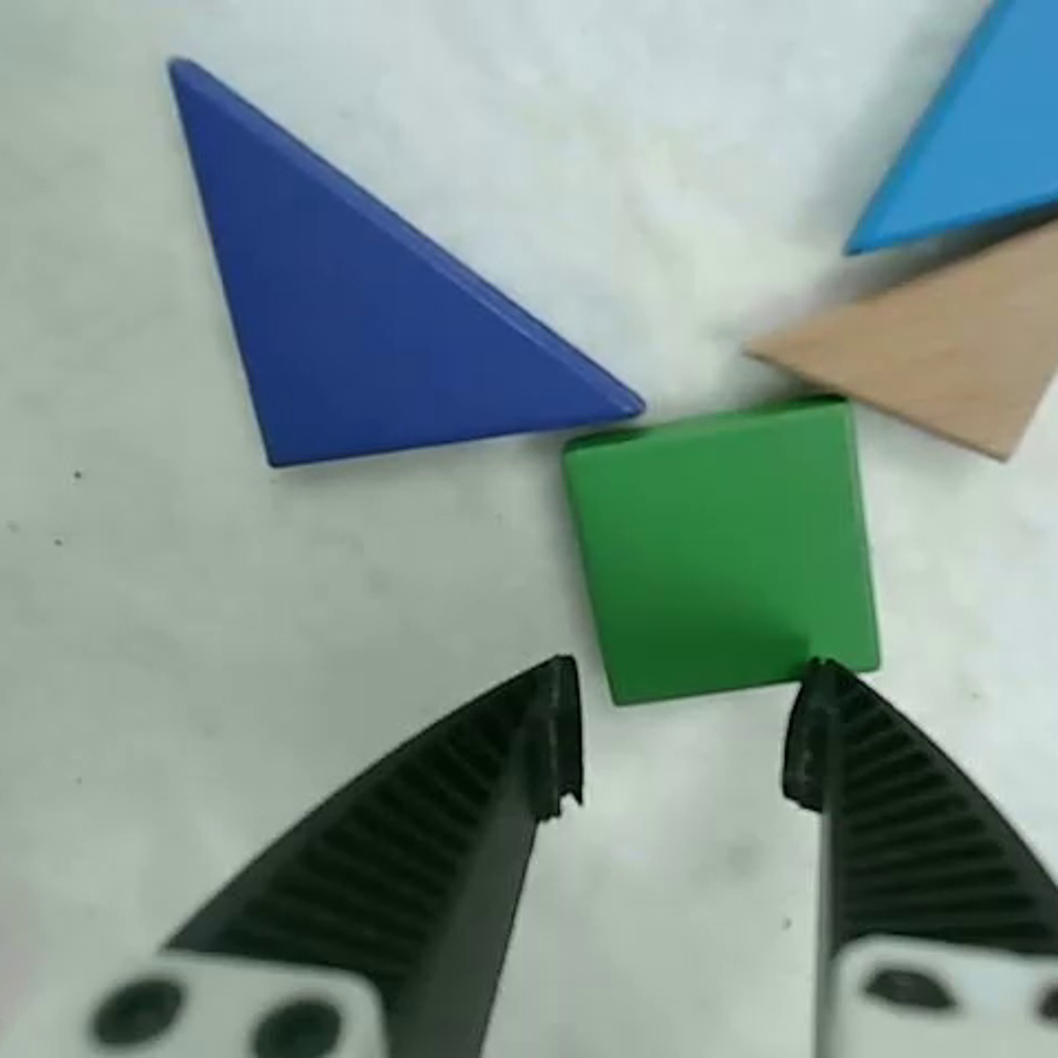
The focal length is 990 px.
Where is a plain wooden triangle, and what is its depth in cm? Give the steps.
Location: (964, 331)
Endpoints: (948, 263), (1017, 442)
Size in the image = sqrt((1017 - 948)^2 + (442 - 263)^2) = 192 px
Physical size: about 2.2 cm
Depth = focal length * physical size / size in the image = 990 * 2.2 / 192 = 11.3 cm
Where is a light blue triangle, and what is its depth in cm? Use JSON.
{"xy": [1052, 113], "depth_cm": 10.3}
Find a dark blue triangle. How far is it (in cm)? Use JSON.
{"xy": [371, 309], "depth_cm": 11.6}
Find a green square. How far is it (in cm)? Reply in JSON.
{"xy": [721, 541], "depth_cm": 12.2}
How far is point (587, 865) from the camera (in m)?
0.148
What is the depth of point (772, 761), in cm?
14.0
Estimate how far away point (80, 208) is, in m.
0.124
